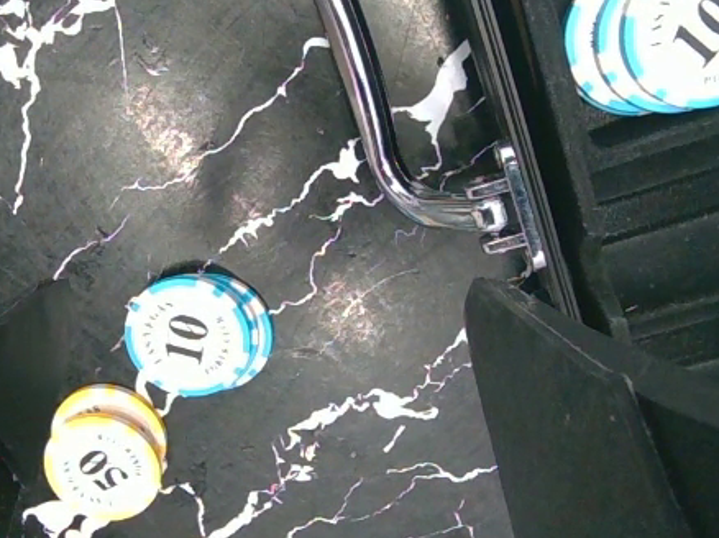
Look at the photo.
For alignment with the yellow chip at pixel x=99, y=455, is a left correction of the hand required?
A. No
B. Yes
B.
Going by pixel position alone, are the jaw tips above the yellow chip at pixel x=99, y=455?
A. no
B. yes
B.
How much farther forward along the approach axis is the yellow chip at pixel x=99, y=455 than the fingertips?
0.6 cm
